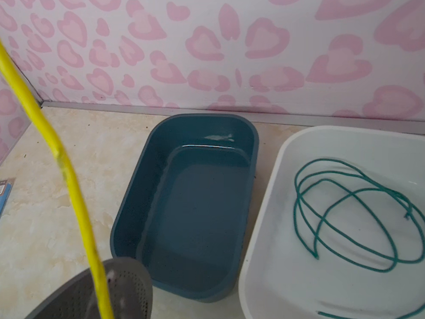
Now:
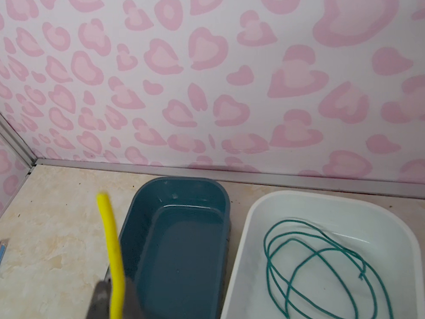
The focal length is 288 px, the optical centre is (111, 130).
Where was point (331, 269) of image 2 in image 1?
[368, 210]
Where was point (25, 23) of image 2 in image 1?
out of view
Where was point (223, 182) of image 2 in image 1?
[250, 120]
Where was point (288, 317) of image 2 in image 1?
[316, 257]
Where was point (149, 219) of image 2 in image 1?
[164, 159]
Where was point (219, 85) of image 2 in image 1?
[258, 5]
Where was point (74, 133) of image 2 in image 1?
[84, 70]
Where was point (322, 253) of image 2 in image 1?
[359, 194]
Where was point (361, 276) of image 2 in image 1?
[407, 216]
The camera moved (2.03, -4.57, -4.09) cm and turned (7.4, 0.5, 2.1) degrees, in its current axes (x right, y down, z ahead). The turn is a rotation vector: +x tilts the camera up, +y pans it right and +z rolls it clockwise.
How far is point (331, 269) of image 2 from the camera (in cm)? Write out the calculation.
In image 1: (368, 210)
Lens distortion: small, but non-square pixels can throw off triangulation
Depth by eye ≈ 36.0 cm
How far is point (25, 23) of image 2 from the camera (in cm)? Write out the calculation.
In image 1: out of view, so can't triangulate
Depth by eye ≈ 54.2 cm
